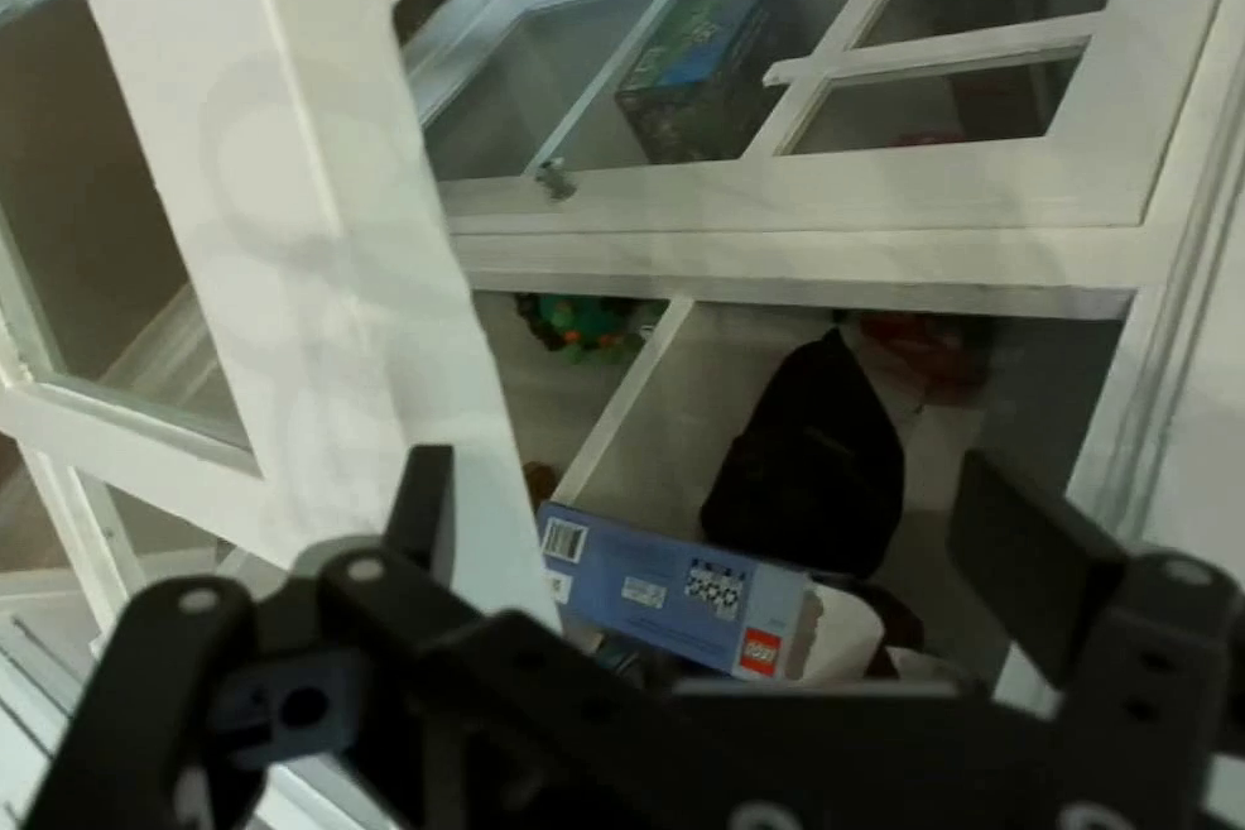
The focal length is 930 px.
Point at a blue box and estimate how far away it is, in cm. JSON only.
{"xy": [691, 598], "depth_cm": 50.0}
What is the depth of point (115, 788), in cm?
8.0
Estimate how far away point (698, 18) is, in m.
1.01
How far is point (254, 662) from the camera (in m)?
0.11
